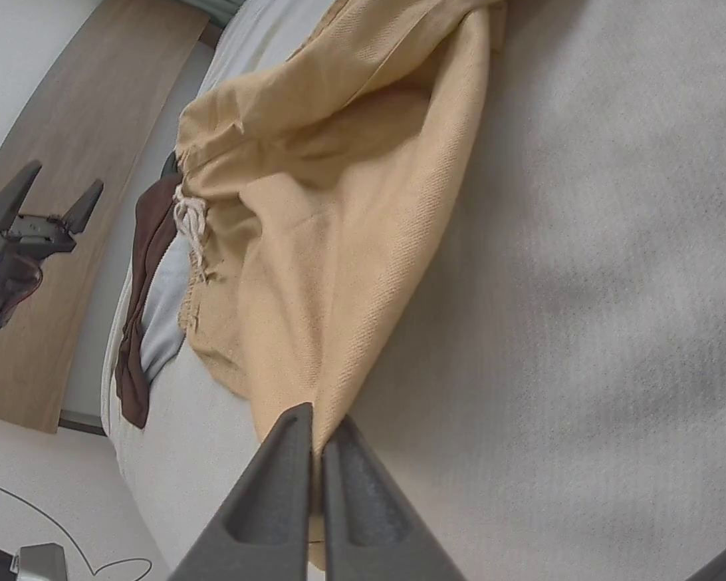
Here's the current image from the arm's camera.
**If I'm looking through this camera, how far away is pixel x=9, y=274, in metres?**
0.238

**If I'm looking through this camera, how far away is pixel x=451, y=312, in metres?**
0.146

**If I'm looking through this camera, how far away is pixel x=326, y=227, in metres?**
0.184

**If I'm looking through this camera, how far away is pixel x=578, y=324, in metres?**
0.109

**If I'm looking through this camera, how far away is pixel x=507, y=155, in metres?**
0.139

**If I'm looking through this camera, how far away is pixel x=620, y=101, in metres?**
0.104

